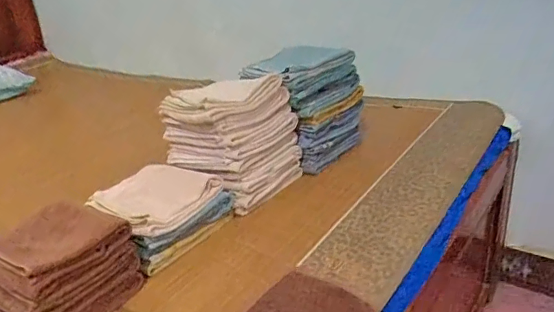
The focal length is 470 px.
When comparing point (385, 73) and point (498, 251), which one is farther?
point (498, 251)

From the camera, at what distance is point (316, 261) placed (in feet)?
2.130

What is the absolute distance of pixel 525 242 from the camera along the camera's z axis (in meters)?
1.159

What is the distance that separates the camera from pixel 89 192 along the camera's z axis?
1.525 m

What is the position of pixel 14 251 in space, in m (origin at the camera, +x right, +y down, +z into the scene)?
(-0.312, 0.114, 0.559)

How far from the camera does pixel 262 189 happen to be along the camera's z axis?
789 mm

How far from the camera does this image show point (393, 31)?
731 millimetres

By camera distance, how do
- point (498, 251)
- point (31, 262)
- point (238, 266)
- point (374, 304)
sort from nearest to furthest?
point (31, 262), point (374, 304), point (238, 266), point (498, 251)

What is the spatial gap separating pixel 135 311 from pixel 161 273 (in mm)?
62

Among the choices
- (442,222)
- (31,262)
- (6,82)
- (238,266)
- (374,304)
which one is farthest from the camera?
(6,82)

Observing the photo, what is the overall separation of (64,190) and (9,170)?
0.588 ft

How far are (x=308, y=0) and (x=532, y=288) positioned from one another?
3.038ft

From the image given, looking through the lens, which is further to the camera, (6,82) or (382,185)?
(6,82)

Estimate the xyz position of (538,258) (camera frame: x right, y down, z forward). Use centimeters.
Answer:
(62.2, 24.4, 111.7)

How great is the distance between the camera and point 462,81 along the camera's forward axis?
0.984 meters

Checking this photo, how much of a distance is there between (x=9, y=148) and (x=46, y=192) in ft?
0.588

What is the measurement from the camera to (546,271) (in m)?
1.113

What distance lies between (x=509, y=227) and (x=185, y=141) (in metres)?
0.837

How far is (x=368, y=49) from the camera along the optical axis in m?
0.817

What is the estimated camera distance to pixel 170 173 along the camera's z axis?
796mm

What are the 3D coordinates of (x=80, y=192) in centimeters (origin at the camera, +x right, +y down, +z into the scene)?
(-64.0, 12.0, 153.2)

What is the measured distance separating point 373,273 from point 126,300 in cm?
32.6

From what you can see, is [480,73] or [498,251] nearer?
[480,73]
